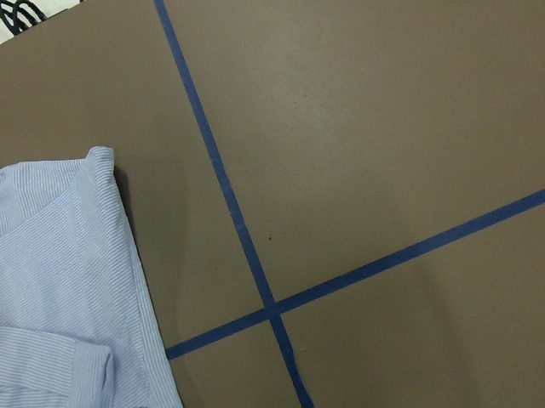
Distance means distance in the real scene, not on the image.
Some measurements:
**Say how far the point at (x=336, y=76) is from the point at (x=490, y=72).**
13.2 centimetres.

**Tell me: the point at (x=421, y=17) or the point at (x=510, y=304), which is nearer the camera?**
The point at (x=510, y=304).

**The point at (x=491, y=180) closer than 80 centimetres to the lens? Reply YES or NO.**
YES.

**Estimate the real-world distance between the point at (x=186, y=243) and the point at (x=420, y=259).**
20.1 centimetres.

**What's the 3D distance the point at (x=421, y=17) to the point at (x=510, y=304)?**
26.4 centimetres.

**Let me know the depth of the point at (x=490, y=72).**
34.2 centimetres.

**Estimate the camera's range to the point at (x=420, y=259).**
31.6 centimetres.

